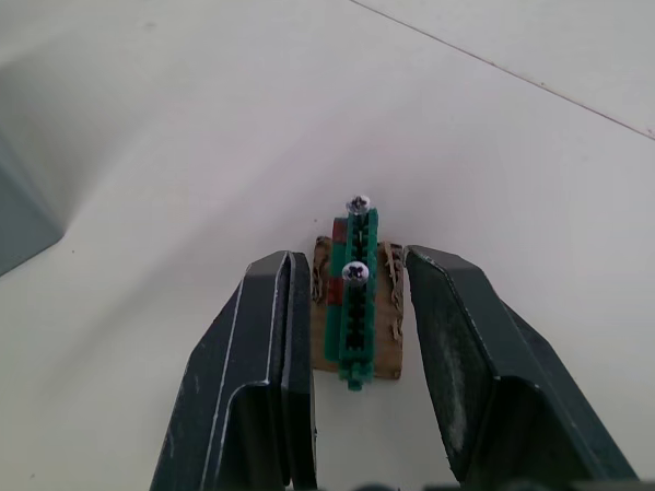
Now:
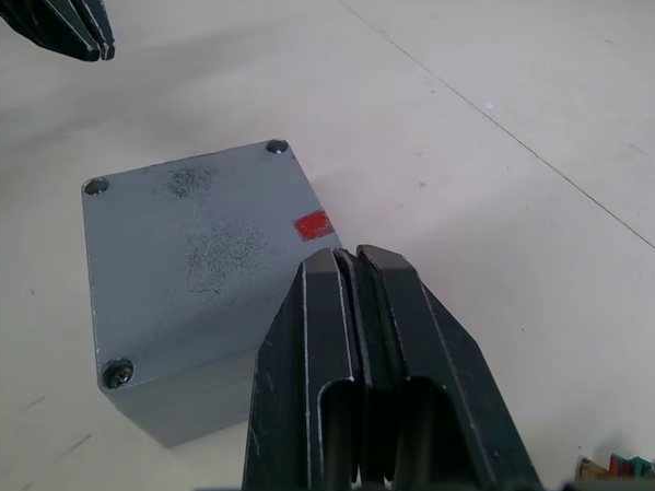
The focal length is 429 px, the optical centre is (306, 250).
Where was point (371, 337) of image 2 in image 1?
on the gripper
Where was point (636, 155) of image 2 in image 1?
out of view
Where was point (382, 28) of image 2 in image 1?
out of view
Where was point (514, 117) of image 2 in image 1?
out of view
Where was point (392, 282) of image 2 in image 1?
on the gripper
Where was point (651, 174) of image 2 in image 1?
out of view
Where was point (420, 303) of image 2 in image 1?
on the gripper
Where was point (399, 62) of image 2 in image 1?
out of view
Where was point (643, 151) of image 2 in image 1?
out of view
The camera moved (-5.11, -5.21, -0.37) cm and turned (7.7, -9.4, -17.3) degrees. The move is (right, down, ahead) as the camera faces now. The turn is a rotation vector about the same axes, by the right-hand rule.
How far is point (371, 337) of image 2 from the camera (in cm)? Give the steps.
Same point in image 1: it moves with the camera, so can't triangulate
Estimated depth ≈ 6.6 cm
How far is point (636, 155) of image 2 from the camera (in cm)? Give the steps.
Same point in image 1: out of view, so can't triangulate
Estimated depth ≈ 24.8 cm
